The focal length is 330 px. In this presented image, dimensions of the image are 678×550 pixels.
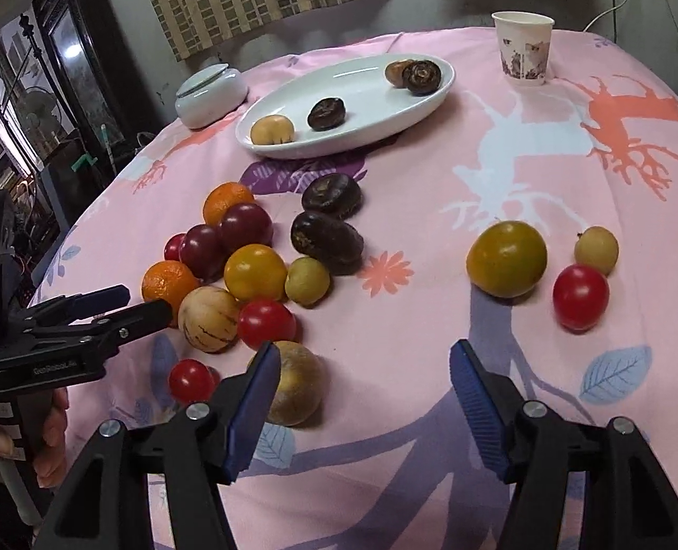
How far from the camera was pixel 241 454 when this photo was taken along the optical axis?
76 mm

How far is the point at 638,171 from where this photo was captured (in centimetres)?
15.4

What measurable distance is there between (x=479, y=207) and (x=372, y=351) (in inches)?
4.62

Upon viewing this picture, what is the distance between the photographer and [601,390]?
10.6 cm

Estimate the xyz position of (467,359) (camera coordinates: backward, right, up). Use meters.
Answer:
(-0.100, 0.043, -0.029)

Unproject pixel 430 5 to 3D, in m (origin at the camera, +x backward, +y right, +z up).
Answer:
(-0.726, 0.265, 0.847)

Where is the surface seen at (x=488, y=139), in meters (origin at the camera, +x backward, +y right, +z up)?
(-0.237, 0.125, 0.115)

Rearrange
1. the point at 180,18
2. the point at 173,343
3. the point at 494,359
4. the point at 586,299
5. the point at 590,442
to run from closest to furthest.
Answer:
the point at 590,442 → the point at 586,299 → the point at 494,359 → the point at 173,343 → the point at 180,18

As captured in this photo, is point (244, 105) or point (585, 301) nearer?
point (585, 301)

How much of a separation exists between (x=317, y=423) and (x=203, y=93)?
53.0cm

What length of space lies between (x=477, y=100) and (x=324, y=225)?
241 mm

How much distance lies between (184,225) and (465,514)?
1.077ft

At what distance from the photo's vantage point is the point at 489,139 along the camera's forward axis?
9.33 inches

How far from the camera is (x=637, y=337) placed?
10.9 centimetres

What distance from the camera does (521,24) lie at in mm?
215

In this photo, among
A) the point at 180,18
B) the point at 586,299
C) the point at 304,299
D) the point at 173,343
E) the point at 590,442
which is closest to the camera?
the point at 590,442

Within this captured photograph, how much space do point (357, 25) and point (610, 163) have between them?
3.409 feet

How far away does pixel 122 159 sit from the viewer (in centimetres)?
140.0

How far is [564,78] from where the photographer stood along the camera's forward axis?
0.263 m

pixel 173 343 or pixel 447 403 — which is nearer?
pixel 447 403

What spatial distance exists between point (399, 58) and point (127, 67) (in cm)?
155.3

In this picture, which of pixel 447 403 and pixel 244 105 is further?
pixel 244 105

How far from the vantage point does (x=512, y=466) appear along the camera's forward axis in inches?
2.33
